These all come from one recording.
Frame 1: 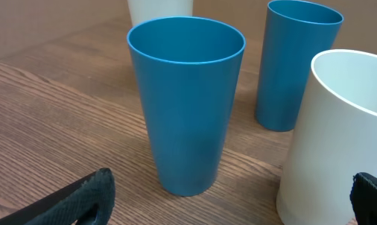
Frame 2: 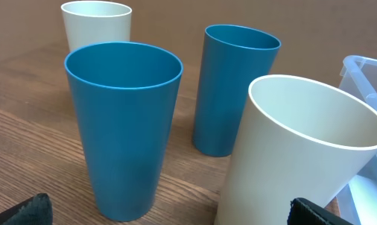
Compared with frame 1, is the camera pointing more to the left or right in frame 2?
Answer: right
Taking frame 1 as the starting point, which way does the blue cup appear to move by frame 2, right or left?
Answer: left
